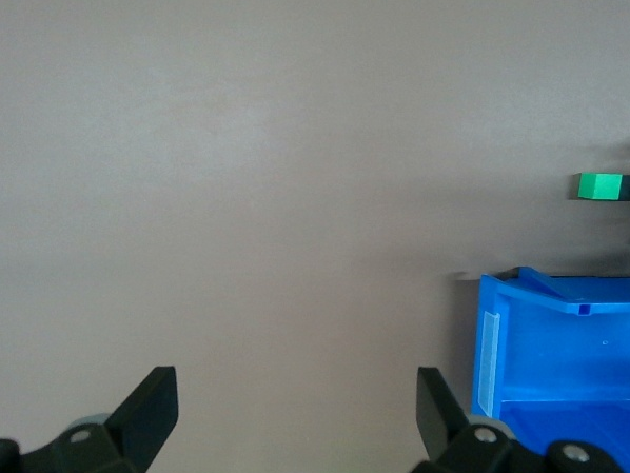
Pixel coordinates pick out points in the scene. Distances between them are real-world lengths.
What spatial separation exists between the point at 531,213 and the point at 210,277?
485 mm

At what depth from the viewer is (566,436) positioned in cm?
56.3

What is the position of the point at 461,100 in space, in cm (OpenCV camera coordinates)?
(20.4, -18.9, 56.1)

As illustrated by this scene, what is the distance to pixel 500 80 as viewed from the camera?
554 millimetres

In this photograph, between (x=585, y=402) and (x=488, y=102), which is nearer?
(x=488, y=102)

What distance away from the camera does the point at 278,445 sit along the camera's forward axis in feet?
2.193

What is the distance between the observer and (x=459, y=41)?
1.797ft

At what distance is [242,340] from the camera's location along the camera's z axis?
25.14 inches

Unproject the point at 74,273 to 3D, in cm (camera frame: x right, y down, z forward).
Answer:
(-37.2, 5.7, 63.3)

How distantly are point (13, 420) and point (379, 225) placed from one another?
684mm

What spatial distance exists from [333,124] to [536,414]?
20.96 inches

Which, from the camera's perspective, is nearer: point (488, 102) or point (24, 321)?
point (488, 102)

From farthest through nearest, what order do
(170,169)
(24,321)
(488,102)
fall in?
(24,321)
(170,169)
(488,102)

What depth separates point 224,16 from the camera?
1.826 ft

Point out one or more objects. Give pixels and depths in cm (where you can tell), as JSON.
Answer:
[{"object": "green cube", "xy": [602, 185], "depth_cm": 54.3}, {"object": "blue bin", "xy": [510, 351]}]

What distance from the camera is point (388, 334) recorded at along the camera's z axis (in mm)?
626

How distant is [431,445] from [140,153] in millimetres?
581

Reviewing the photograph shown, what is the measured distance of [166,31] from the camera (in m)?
0.564
